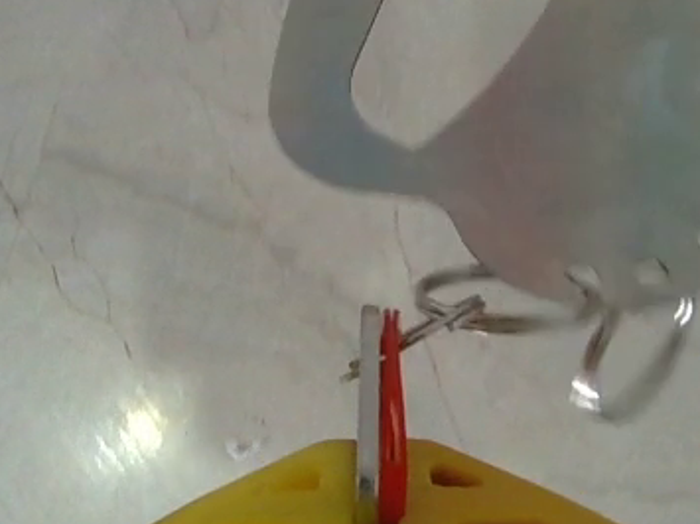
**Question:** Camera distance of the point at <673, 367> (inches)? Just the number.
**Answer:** 6.6

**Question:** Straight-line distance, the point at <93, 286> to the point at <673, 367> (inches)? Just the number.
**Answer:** 5.6

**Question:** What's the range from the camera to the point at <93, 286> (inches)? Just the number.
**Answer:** 8.0

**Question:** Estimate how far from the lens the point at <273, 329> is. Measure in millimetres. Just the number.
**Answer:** 192

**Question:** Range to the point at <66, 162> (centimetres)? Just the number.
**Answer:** 20.7

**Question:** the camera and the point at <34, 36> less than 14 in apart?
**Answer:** Yes

